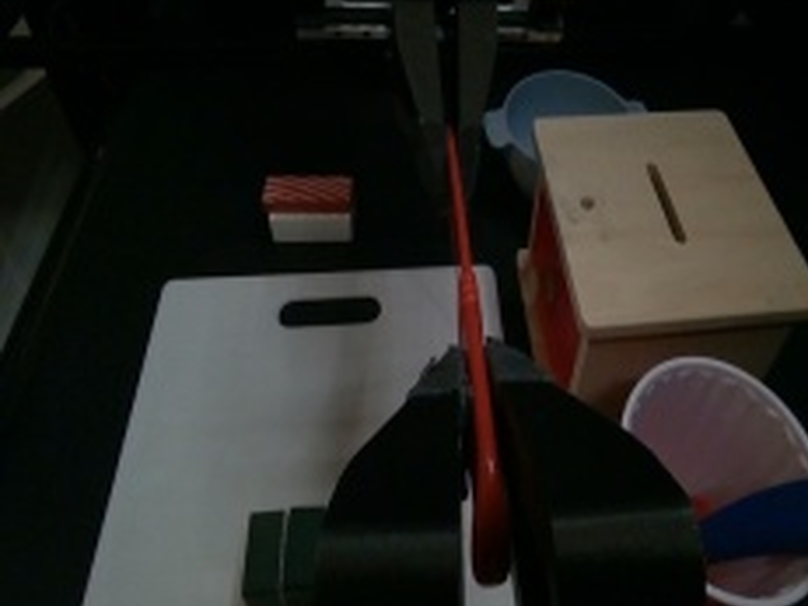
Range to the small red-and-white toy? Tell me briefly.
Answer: Close to 44.6 cm.
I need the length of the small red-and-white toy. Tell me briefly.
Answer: 7.2 cm, roughly.
